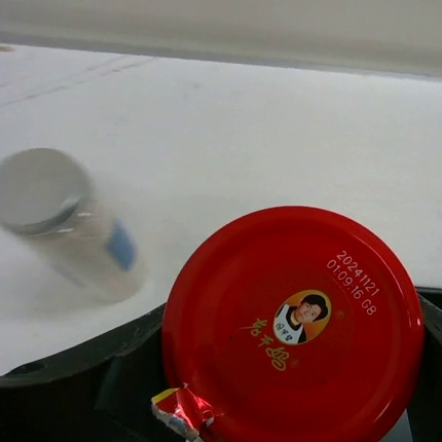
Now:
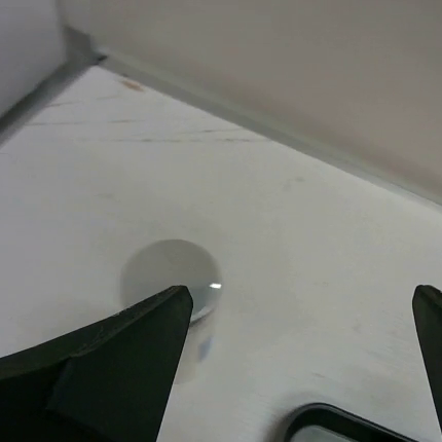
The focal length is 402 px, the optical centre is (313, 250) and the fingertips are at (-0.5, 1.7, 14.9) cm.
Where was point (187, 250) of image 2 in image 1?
[48, 159]
